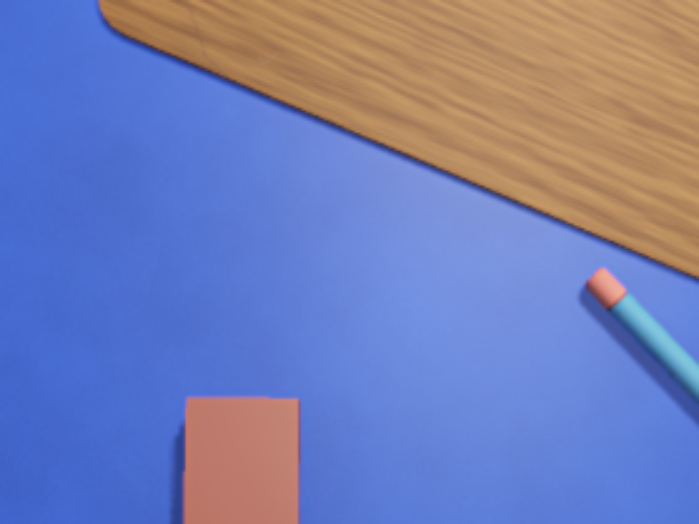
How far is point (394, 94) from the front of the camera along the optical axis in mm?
277

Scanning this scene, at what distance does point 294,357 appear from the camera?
0.259 metres

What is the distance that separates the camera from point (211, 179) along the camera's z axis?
0.271m

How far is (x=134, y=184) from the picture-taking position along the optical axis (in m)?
0.270

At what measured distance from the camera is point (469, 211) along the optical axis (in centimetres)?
27.1

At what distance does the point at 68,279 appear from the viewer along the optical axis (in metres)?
0.263

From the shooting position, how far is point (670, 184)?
0.273 meters
